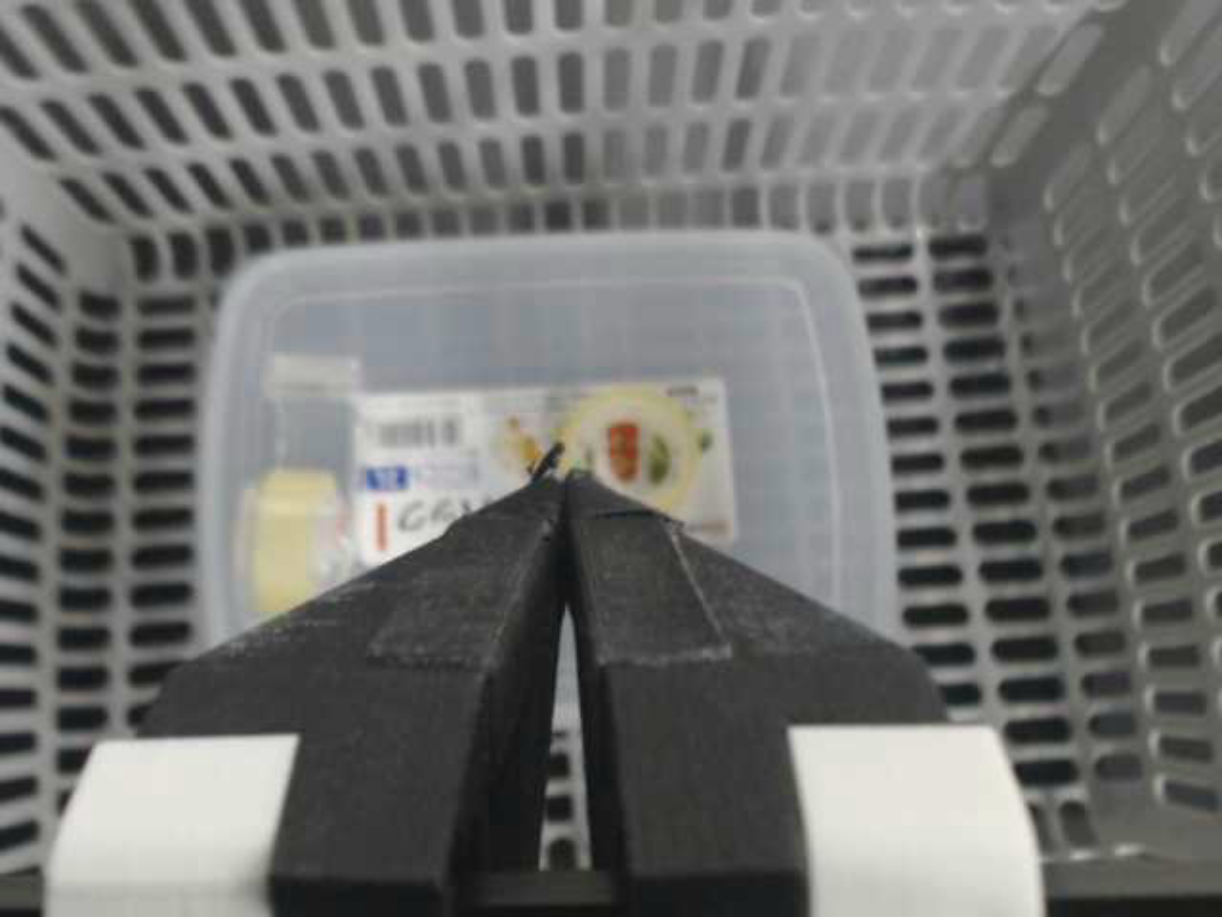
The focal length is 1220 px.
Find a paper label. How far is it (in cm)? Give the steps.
Position in the image: (440, 453)
Endpoints: (357, 480), (729, 462)
Span in the image = √((729 - 357)² + (480 - 462)²) = 372 px
Real span ≈ 11.4 cm
Depth = focal length · real span / span in the image = 1220 · 11.4 / 372 = 37.4 cm
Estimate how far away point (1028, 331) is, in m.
0.470
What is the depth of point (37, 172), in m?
0.432
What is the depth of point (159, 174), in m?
0.458
